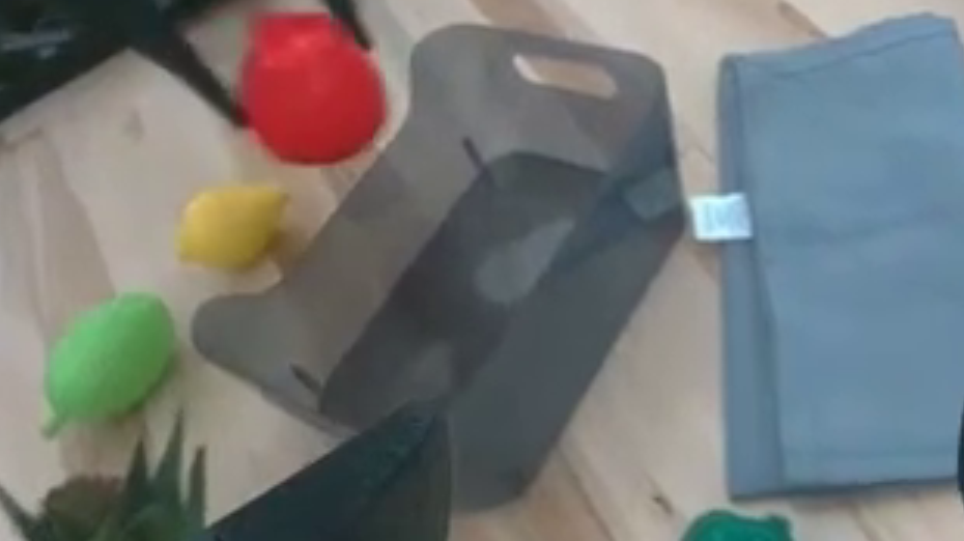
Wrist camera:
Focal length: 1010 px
Which item needs only a narrow doorway for the arm to carry it through, the grey-blue cloth at [875, 284] or the yellow lemon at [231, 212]?

The yellow lemon.

Would turning the camera right swing it toward or away from the yellow lemon?

Away from.

Which would you need a smaller bag to carry, the yellow lemon or the grey-blue cloth at [875, 284]?

The yellow lemon.

Would nudging the camera rightward bring the grey-blue cloth at [875, 284] closer to the middle of the view?

Yes.

